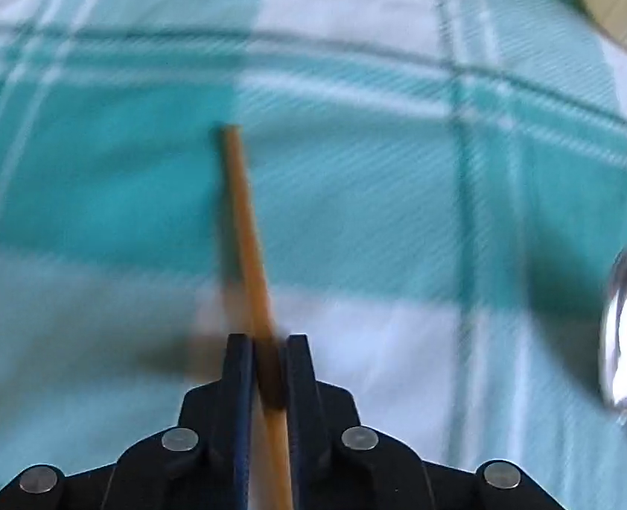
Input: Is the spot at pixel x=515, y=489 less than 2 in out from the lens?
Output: nope
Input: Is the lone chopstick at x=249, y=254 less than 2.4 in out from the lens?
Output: nope
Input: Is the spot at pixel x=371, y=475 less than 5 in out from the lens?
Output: yep
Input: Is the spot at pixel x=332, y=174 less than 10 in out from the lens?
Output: yep
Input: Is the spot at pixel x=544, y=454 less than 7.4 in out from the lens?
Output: yep
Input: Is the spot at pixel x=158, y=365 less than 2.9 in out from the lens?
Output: nope
